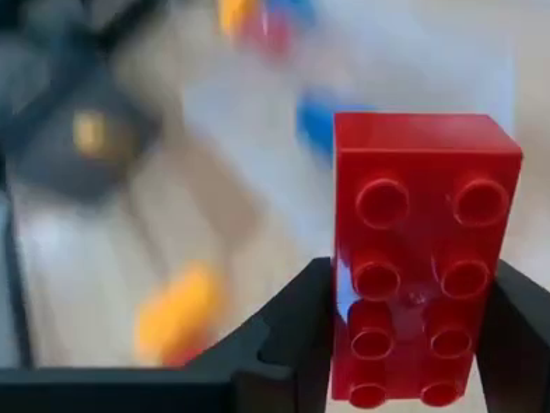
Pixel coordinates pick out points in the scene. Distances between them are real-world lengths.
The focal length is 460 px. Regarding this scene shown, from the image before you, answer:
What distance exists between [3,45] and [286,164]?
0.420 metres

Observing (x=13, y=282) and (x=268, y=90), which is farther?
(x=13, y=282)

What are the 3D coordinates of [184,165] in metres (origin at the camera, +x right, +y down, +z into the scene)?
(-0.081, -0.038, 0.434)

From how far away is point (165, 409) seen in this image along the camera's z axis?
36 mm

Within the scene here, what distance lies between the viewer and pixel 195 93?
1.576 feet

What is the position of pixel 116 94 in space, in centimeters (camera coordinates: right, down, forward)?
(-13.9, -10.1, 42.9)

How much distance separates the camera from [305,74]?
397 millimetres

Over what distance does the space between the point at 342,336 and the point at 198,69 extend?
45.9 centimetres

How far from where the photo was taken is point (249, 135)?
15.83 inches

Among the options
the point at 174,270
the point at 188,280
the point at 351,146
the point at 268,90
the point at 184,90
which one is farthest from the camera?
the point at 184,90

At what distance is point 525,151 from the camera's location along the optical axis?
252 millimetres

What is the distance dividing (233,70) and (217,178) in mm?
129

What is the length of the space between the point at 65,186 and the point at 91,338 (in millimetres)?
138

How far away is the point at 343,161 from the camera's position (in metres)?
0.069

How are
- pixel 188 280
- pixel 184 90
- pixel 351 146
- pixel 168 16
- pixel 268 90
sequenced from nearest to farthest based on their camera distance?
pixel 351 146 → pixel 188 280 → pixel 268 90 → pixel 184 90 → pixel 168 16

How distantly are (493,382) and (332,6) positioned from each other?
412 millimetres

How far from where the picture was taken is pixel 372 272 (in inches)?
2.90

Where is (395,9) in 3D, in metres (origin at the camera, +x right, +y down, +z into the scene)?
(0.103, -0.170, 0.373)

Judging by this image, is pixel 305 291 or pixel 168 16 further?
pixel 168 16

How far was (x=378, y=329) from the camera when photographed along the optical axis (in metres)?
0.078

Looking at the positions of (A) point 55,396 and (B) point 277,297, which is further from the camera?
(B) point 277,297

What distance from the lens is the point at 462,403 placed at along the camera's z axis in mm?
216
